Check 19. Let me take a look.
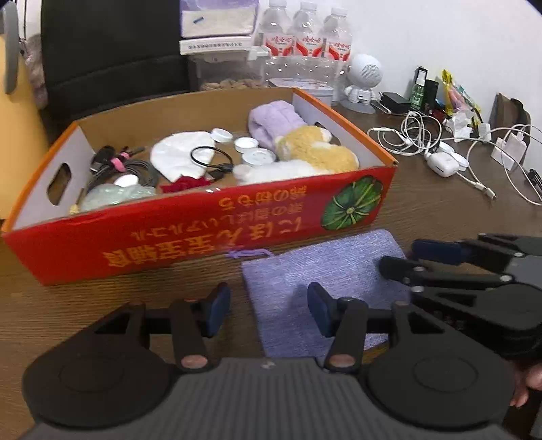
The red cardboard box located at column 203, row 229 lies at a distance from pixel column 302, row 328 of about 94 mm.
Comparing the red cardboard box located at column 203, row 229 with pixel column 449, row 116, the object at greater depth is pixel column 449, row 116.
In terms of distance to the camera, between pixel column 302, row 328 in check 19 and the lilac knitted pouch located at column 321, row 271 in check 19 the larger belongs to the lilac knitted pouch located at column 321, row 271 in check 19.
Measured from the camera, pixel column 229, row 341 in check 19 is 152 mm away.
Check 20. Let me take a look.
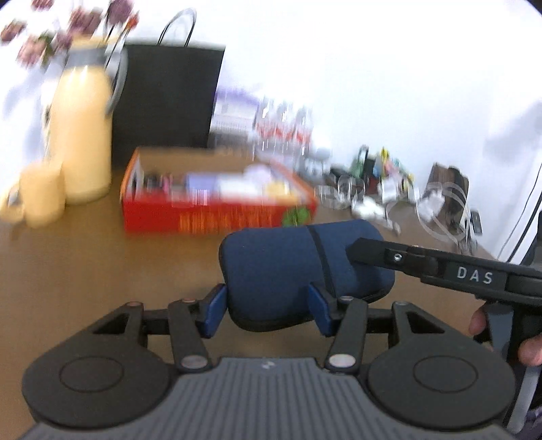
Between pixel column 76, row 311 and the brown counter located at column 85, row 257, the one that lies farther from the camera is the brown counter located at column 85, row 257.
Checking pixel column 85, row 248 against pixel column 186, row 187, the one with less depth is pixel column 85, row 248.
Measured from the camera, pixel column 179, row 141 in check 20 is 564 mm away.
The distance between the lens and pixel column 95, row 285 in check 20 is 250 mm.
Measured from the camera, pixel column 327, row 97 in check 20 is 720 mm away.
